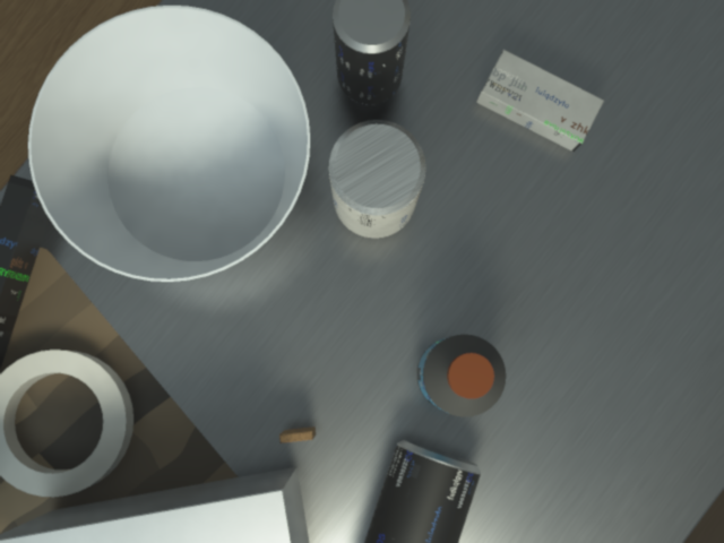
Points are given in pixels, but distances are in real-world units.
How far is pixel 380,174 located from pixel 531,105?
About 16.8 cm
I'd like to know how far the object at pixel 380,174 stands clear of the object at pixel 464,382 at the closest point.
About 9.2 cm
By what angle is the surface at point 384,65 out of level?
About 90 degrees
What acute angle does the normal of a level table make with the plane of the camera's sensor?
About 84 degrees
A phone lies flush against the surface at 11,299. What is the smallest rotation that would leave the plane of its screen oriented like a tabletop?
About 90 degrees
